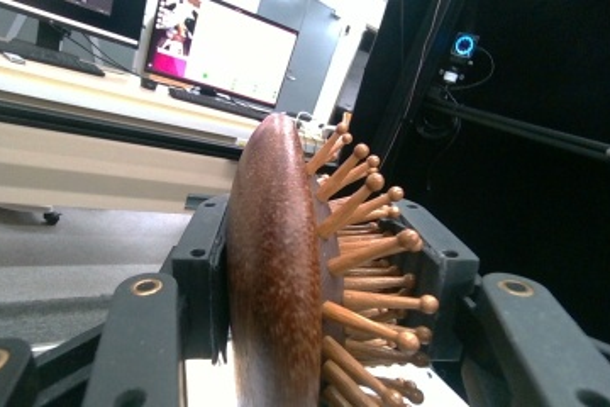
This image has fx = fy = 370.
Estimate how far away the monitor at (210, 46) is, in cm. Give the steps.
Real size ~ 59.4 cm
Opposite edges: (153, 28), (286, 70)
Size in the image = sqrt((286 - 153)**2 + (70 - 28)**2) = 139 px
Depth = focal length * real size / size in the image = 370 * 59.4 / 139 = 158.1 cm
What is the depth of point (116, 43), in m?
1.422
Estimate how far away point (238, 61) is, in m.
1.599
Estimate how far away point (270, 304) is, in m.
0.067
